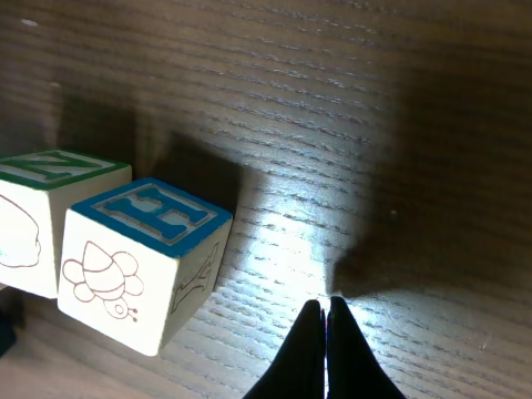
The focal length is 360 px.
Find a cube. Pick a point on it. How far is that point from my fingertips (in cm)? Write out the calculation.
Where the fingertips would meet: at (318, 330), depth ≈ 9.5 cm
Cube: at (146, 234), depth ≈ 8.3 cm
Forward = object depth − fingertip depth = 8.3 − 9.5 = -1.2 cm
Right of the fingertips ≈ -4.0 cm
Down from the fingertips ≈ -2.6 cm
Straight-line distance = √(forward² + right² + down²) = √((-1.2)² + (-4.0)² + (-2.6)²) = 4.9 cm
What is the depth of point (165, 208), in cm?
9.4
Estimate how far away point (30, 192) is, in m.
0.082
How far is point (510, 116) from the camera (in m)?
0.080
